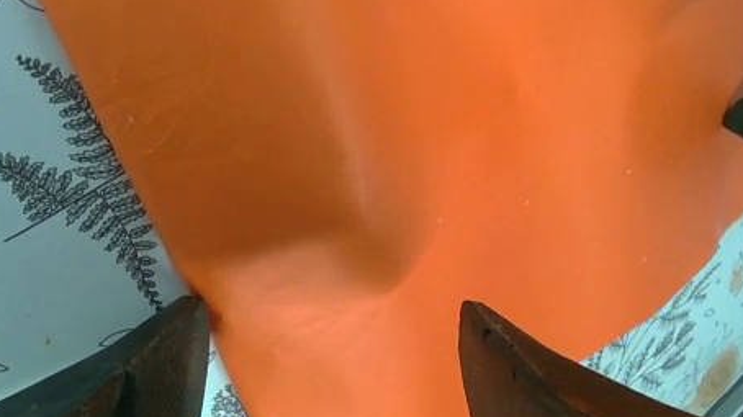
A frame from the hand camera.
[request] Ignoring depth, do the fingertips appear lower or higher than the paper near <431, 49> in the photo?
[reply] The fingertips are lower in the photo.
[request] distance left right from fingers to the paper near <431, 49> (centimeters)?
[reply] Estimate: 2.4 centimetres to the right.
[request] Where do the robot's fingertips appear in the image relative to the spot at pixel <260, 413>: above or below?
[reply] The robot's fingertips appear above the spot at pixel <260, 413> in the image.
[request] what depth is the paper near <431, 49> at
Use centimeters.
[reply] I'd estimate 15.9 centimetres.
